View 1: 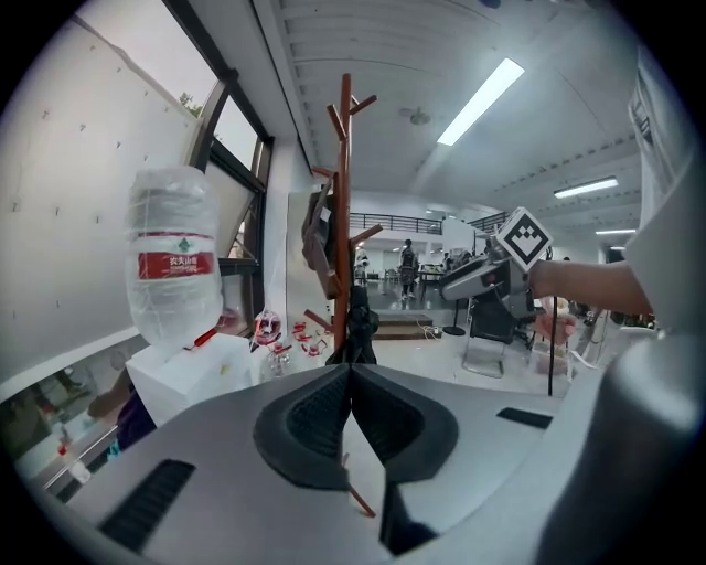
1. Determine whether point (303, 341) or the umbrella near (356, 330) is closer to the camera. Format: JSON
{"result": "umbrella near (356, 330)"}
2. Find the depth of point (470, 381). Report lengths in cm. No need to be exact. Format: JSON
{"result_cm": 132}
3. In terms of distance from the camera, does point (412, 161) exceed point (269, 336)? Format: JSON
{"result": true}
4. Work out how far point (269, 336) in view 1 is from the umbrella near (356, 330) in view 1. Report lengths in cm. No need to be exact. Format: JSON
{"result_cm": 129}
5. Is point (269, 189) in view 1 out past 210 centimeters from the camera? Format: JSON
{"result": false}
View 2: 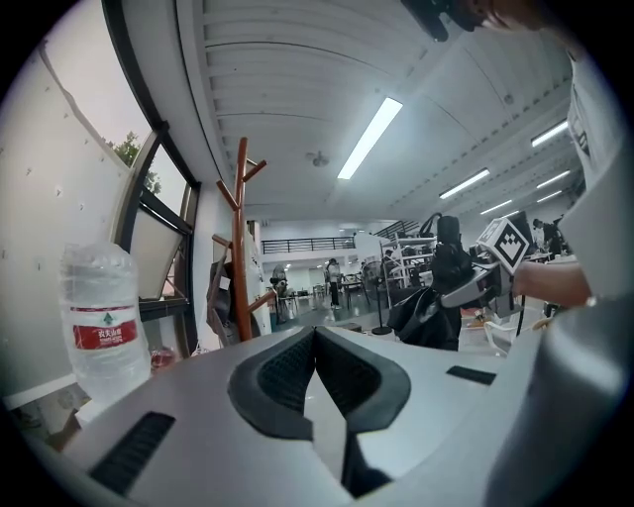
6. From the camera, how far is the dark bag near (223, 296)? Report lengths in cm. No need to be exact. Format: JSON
{"result_cm": 35}
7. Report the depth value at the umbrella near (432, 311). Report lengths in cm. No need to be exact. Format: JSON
{"result_cm": 20}
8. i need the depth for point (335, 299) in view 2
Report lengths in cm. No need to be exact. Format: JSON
{"result_cm": 396}
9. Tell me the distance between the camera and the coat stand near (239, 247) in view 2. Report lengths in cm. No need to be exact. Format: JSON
{"result_cm": 37}
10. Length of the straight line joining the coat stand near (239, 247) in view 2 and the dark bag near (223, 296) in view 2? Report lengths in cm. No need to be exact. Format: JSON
{"result_cm": 14}
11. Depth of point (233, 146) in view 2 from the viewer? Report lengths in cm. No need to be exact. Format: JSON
{"result_cm": 148}
